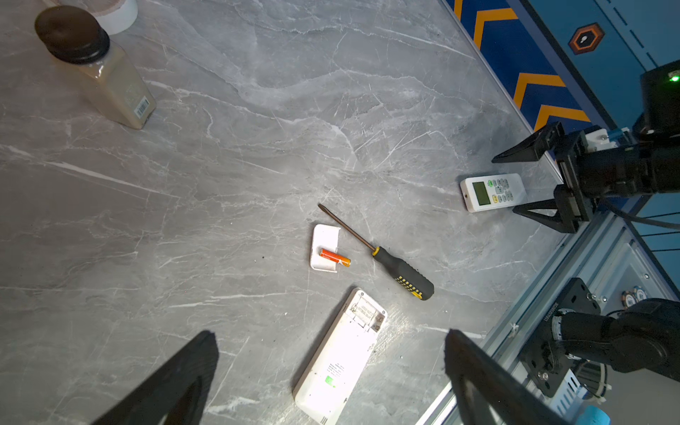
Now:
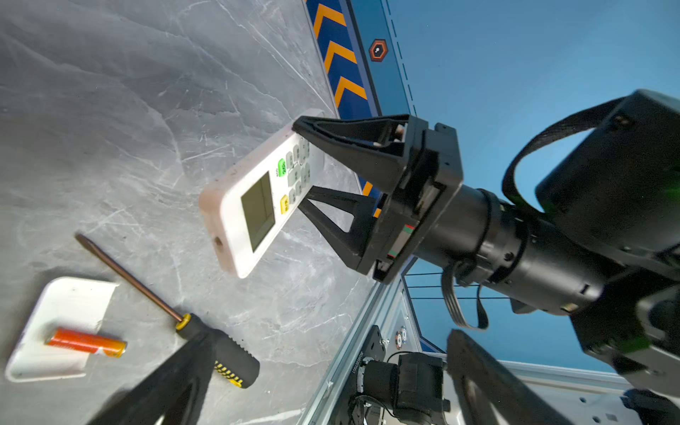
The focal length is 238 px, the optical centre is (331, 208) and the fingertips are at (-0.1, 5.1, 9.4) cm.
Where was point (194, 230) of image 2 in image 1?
[370, 195]
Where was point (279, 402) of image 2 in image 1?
[457, 322]
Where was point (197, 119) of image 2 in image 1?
[357, 120]
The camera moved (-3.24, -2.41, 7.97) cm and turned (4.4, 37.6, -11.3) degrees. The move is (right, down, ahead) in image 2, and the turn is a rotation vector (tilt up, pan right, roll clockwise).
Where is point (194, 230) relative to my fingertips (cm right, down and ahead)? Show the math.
Match in image 1: (370, 195)
Lens distortion: small, but non-square pixels can throw off triangulation
Depth ≈ 24.1 cm
Right of the camera = (x - centre x) * depth / focal length = (194 - 331) * 24.1 / 238 = -13.9 cm
Down from the camera = (y - centre y) * depth / focal length = (230 - 208) * 24.1 / 238 = 2.2 cm
Offset = (right, down, depth) - fingertips = (-13.9, 2.2, 24.1) - (-0.1, 5.1, 9.4) = (-13.8, -2.9, 14.7) cm
Between the fingers? no
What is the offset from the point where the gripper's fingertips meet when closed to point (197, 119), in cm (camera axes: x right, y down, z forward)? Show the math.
Match in image 1: (357, 120)
Lens distortion: small, but non-square pixels can throw off triangulation
Depth ≈ 26.5 cm
Right of the camera ≈ -14.9 cm
Down from the camera ≈ -9.3 cm
Offset = (right, down, depth) - fingertips = (-14.9, -9.3, 26.5) - (-0.1, 5.1, 9.4) = (-14.8, -14.4, 17.1) cm
Between the fingers? no
